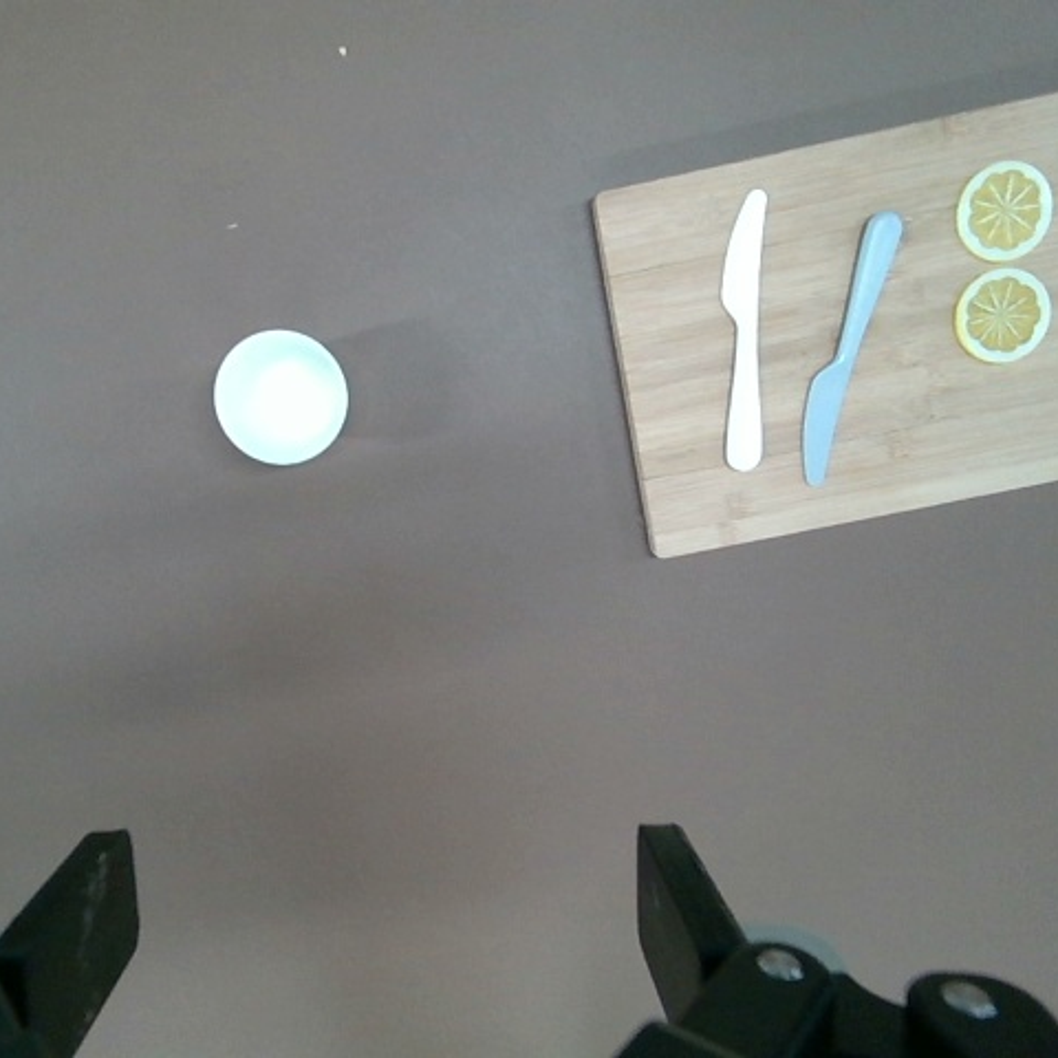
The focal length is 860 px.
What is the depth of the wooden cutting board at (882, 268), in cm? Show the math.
Real size ≈ 23.8 cm
Edges: (856, 136), (930, 504)
Apparent size = √((930 − 856)² + (504 − 136)²) = 375 px
Distance = focal length × real size ÷ apparent size = 860 × 23.8 ÷ 375 = 54.6 cm
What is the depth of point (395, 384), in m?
0.563
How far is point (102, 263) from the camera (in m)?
0.552
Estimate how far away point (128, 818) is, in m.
0.624
